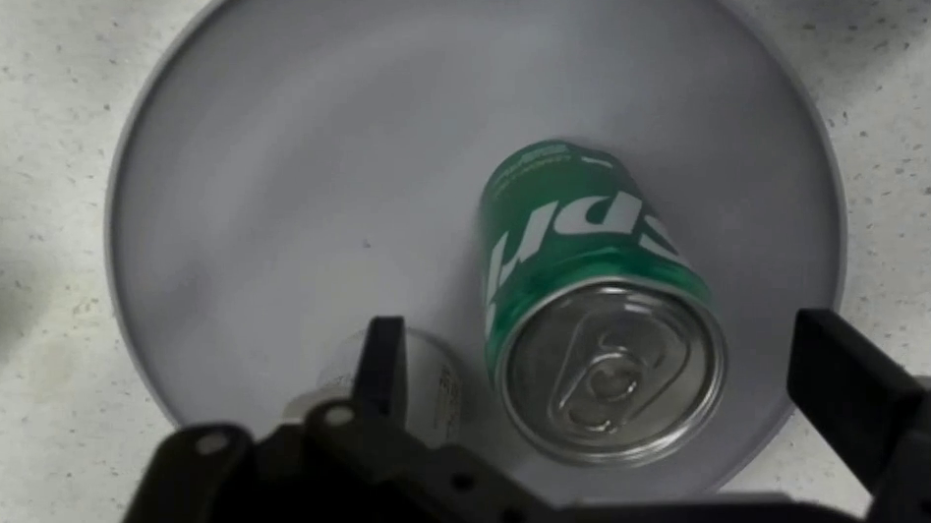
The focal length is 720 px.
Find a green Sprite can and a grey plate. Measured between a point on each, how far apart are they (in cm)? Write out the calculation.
Green Sprite can: pixel (603, 348), depth ≈ 16.1 cm
Grey plate: pixel (437, 40), depth ≈ 23.3 cm
Difference across the image ≈ 10.0 cm
Depth difference = 23.3 - 16.1 = 7.2 cm
Total distance = √(difference across the image² + depth difference²) = √(10.0² + 7.2²) = 12.3 cm
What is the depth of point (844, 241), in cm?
25.2
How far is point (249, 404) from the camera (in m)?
0.295
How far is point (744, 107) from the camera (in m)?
0.238
